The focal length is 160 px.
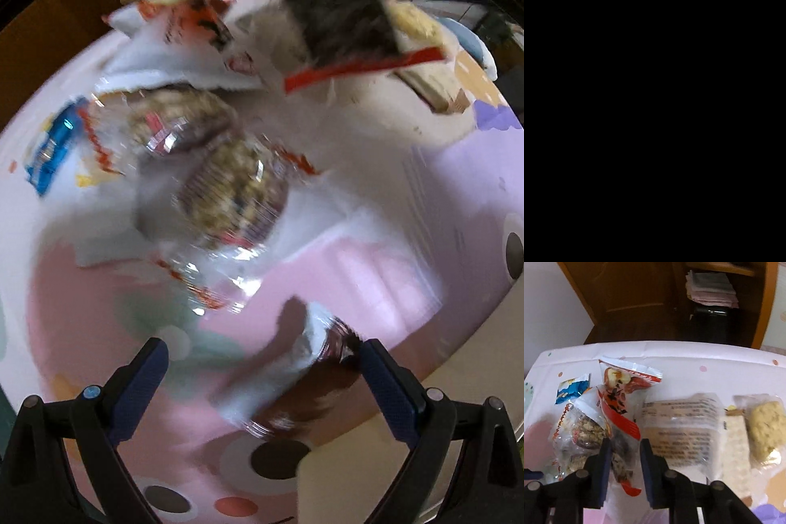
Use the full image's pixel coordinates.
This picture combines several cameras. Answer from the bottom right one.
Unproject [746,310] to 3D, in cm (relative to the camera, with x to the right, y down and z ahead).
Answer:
(46.5, -39.8, 61.5)

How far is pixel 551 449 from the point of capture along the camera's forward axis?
0.22 meters

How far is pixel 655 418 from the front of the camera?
0.18 m

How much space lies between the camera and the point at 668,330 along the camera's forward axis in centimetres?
128.6

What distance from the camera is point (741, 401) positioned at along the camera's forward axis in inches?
8.50

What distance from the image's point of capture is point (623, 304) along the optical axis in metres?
1.24

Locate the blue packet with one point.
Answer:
(572, 391)

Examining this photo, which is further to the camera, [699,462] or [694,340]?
[694,340]

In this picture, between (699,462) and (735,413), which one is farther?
(735,413)

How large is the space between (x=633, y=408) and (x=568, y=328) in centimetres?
124.6

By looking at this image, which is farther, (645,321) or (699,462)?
(645,321)

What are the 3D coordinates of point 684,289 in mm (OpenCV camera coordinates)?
(256, -774, 1015)

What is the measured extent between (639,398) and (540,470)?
0.720 feet

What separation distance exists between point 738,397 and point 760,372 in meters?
0.07

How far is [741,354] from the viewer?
0.26m

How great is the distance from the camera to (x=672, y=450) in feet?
0.53

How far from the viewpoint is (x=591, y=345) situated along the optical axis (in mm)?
341

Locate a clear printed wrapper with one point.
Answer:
[680, 428]

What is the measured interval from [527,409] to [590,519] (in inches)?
11.04
